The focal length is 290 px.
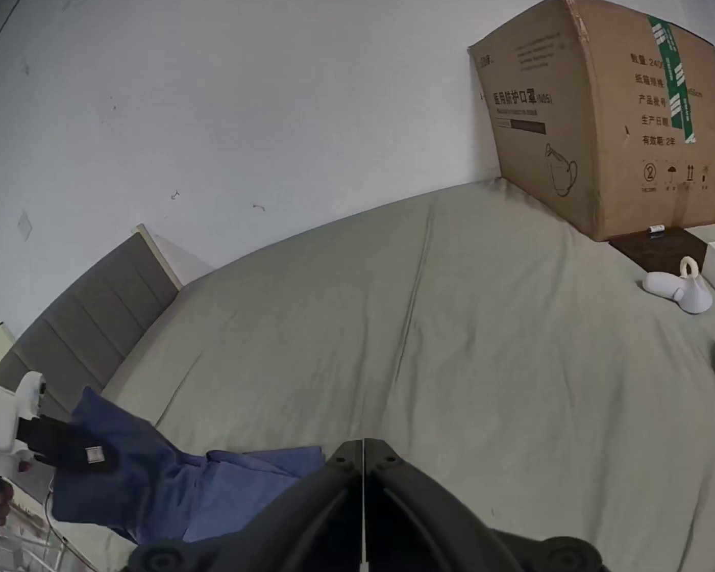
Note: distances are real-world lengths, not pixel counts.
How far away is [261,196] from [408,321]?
2.875ft

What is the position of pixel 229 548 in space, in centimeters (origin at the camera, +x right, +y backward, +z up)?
(-2.8, -4.0, -5.5)

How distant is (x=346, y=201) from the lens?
107.9 centimetres

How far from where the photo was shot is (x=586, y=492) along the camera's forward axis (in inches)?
6.30

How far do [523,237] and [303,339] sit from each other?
498mm

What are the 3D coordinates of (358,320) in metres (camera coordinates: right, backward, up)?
(0.001, -0.502, -0.060)

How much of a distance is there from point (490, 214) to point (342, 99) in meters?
0.628

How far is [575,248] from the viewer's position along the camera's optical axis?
462 millimetres

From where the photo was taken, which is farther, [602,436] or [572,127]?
[572,127]

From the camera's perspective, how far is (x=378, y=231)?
32.84 inches

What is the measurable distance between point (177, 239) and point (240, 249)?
13.04 inches

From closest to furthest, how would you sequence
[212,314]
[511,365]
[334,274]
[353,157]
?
[511,365]
[334,274]
[212,314]
[353,157]

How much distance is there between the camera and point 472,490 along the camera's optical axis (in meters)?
0.211

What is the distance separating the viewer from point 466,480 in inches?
8.74

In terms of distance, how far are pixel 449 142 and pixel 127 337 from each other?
1.419m

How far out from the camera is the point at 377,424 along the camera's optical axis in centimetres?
31.4

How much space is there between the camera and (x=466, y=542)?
0.042 meters

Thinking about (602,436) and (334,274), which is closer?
(602,436)

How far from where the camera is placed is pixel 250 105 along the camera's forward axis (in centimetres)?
89.1

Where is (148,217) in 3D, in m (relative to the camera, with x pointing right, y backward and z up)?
(-0.976, -1.121, 0.352)

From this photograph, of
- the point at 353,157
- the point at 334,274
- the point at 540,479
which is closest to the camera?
the point at 540,479

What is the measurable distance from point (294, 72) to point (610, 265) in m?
1.058

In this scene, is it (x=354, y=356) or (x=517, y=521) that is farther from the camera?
(x=354, y=356)
